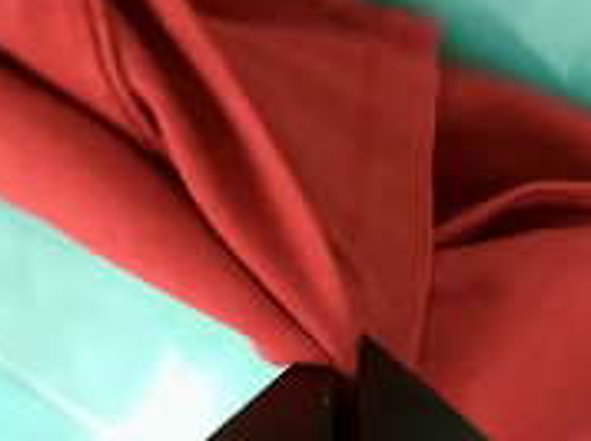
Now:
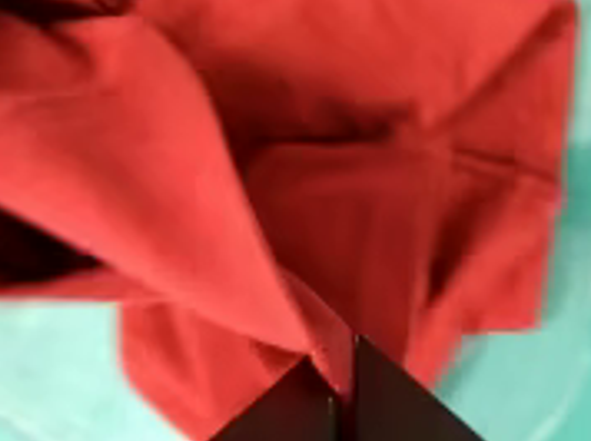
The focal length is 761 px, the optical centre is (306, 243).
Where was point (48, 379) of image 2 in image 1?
[72, 349]
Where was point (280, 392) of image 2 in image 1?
on the gripper
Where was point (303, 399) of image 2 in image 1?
on the gripper
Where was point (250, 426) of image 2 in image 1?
on the gripper
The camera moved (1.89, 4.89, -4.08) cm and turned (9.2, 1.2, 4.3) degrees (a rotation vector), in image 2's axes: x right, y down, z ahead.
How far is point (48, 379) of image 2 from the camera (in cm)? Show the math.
Match in image 1: (72, 349)
Lens distortion: small
Corrected for the turn = (72, 349) rotated by (-9.2, -1.2, -4.3) degrees = (59, 498)
Parallax in y = 498 - 379 = 119 px
Pixels from centre = 498 - 243 = 255 px
Depth = (focal length × move down - pixels from centre × move ahead) / parallax = (761 × 4.89 - 255 × (-4.08)) / 119 = (3721.29 - (-1040.4)) / 119 = 4761.69 / 119 = 40.0 cm
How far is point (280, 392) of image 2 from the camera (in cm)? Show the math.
Match in image 1: it moves with the camera, so can't triangulate
Estimated depth ≈ 13.3 cm
